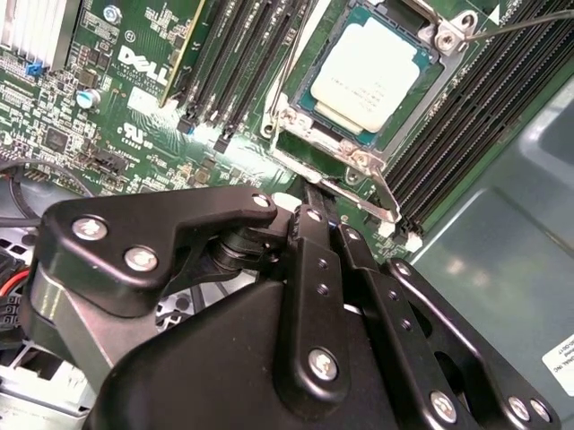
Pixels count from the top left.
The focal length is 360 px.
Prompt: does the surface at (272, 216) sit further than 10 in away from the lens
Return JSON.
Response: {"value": false}

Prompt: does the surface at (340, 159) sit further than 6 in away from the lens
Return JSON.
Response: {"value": true}

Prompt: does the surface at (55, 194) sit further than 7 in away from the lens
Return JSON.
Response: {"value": true}

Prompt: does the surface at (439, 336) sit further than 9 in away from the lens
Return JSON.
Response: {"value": false}

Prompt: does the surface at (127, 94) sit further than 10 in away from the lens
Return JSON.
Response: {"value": false}

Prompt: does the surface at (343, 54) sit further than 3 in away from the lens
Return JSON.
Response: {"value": true}

